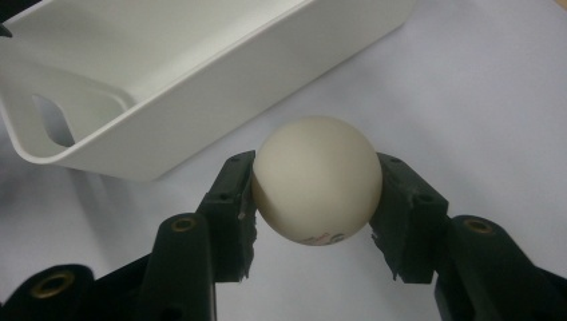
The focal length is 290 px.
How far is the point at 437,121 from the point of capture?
0.225m

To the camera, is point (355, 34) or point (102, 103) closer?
point (355, 34)

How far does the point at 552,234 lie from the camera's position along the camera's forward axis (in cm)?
19.7

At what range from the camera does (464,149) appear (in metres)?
0.217

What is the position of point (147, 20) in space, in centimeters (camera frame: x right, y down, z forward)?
(-10.0, -10.3, 21.3)

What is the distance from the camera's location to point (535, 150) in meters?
0.212

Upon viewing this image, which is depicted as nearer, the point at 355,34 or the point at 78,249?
the point at 355,34

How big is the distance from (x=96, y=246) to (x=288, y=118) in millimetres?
184

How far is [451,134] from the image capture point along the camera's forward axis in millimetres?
221

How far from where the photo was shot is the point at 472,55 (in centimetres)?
23.4

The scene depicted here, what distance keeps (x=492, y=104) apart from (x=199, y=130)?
22.2cm

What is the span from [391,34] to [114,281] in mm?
261

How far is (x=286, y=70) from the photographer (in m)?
0.196

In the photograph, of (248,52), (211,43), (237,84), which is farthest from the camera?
(211,43)

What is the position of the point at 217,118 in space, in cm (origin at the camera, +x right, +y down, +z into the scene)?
(-4.5, -2.9, 20.0)

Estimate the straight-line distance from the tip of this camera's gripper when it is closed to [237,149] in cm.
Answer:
13.2

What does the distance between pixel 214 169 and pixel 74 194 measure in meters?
0.123

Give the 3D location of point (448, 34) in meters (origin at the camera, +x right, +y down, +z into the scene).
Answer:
(0.138, -0.105, 0.240)

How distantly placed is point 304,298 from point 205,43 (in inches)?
8.86

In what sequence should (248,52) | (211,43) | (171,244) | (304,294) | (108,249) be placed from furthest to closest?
(211,43) → (108,249) → (304,294) → (248,52) → (171,244)

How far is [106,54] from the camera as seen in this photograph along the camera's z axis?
218 millimetres

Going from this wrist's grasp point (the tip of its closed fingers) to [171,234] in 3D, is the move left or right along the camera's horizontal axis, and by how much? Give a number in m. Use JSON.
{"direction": "left", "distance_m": 0.034}

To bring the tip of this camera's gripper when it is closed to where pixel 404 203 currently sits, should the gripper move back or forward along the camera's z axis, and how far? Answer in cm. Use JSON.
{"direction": "back", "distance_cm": 3.9}

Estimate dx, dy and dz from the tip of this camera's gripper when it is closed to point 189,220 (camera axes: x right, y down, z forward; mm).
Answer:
(-31, 8, -42)

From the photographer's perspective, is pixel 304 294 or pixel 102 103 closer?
pixel 304 294

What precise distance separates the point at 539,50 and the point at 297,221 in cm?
26.9

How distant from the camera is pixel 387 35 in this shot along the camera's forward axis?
0.246 meters
